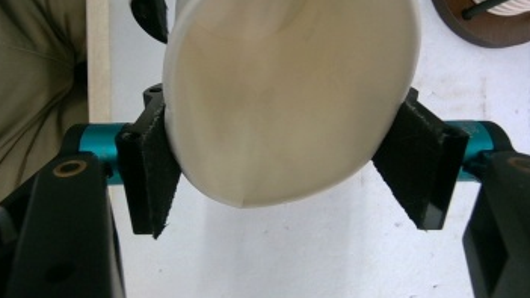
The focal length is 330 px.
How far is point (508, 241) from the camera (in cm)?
5.5
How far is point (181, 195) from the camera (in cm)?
21.0
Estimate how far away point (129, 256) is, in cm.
20.6
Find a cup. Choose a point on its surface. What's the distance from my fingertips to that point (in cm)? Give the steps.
Where the fingertips would meet: at (276, 139), depth ≈ 11.2 cm
Cup: at (292, 56), depth ≈ 12.2 cm
Ahead = object depth − fingertip depth = 12.2 − 11.2 = 1.0 cm
Right of the fingertips ≈ 0.7 cm
Down from the fingertips ≈ -3.0 cm
Distance = √(ahead² + right² + down²) = √(1.0² + 0.7² + (-3.0)²) = 3.2 cm
